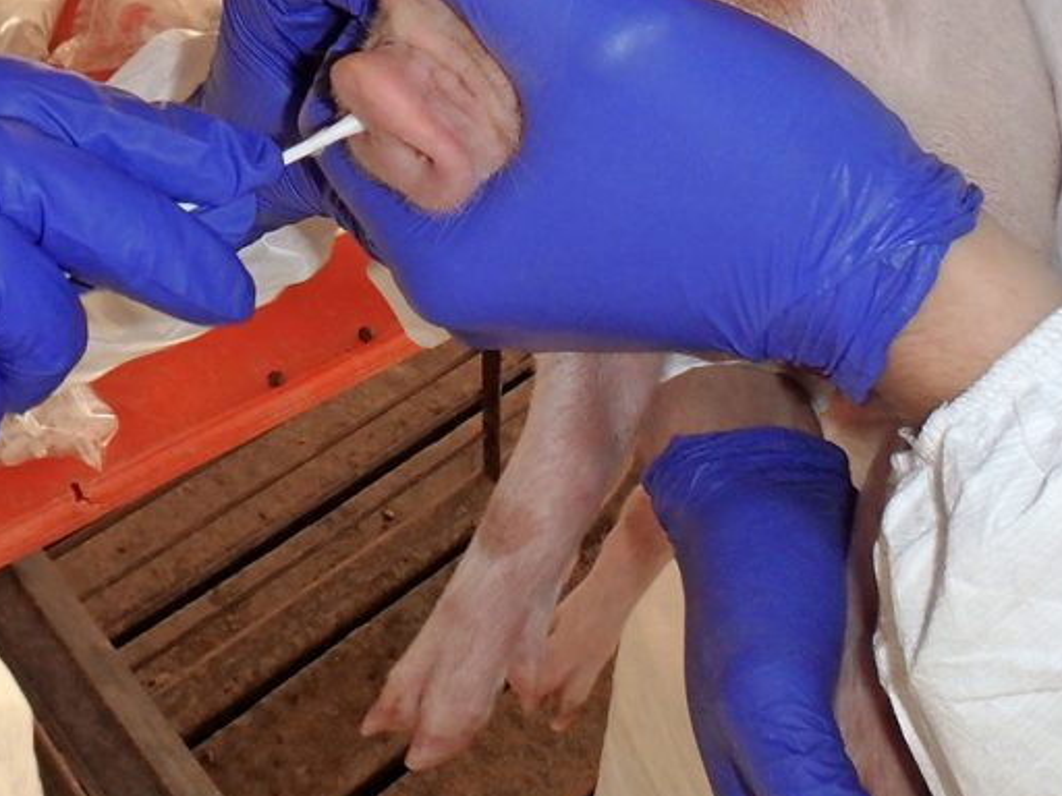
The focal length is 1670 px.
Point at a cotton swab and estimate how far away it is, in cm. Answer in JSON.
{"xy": [312, 146], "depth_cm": 38.6}
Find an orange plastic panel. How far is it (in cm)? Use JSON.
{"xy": [177, 378], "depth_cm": 66.2}
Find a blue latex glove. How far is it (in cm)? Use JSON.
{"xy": [654, 164], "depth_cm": 39.0}
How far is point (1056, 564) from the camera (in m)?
0.346
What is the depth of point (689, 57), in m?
0.382
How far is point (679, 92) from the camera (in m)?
0.383
